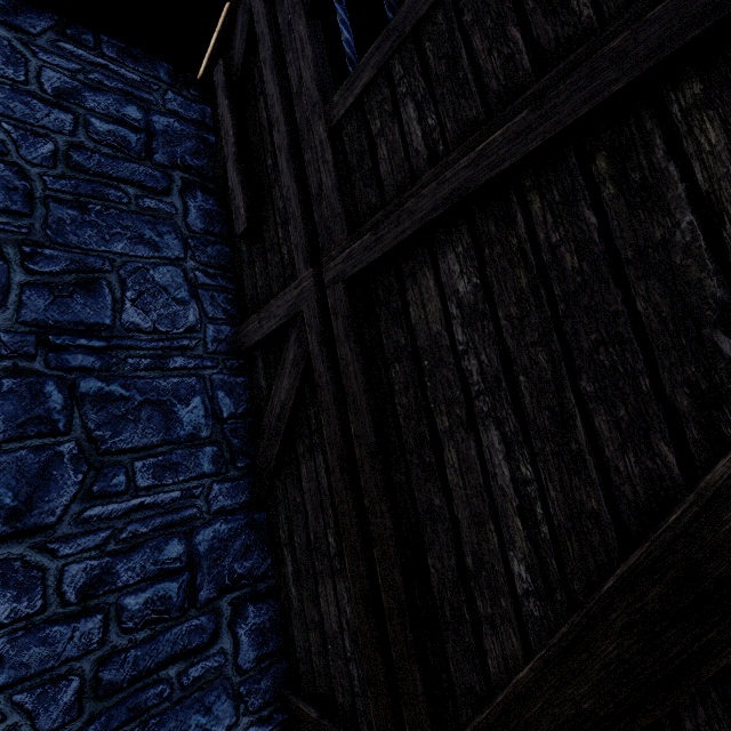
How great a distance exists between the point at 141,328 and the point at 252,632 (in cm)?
251

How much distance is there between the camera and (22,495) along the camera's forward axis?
219 cm

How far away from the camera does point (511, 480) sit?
1503mm

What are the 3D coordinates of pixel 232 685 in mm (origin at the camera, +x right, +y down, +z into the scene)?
(-961, 2315, 2641)

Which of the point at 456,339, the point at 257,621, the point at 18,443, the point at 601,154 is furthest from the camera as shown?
the point at 257,621

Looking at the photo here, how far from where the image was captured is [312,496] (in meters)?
2.58

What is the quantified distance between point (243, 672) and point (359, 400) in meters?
2.34

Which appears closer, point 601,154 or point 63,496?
point 601,154

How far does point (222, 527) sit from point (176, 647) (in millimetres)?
769

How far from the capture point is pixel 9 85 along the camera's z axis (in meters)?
2.70

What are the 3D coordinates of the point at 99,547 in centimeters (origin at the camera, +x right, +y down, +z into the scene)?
(-172, 118, 236)

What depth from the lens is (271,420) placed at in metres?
2.86

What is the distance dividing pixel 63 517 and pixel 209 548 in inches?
37.9

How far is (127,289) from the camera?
2.86 meters

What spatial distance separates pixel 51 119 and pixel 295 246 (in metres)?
2.24

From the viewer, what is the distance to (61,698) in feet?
6.84

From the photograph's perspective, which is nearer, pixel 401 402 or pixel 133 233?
pixel 401 402

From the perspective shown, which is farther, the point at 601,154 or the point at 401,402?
the point at 401,402

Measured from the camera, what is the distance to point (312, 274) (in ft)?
7.76

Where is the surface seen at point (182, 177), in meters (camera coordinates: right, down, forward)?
(-1.71, -1.75, 3.41)

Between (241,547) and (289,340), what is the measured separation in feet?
5.63

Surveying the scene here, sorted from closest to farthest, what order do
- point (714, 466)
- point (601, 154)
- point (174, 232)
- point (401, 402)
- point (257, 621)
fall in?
point (714, 466) → point (601, 154) → point (401, 402) → point (257, 621) → point (174, 232)

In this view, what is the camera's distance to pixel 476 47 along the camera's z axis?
1525 mm
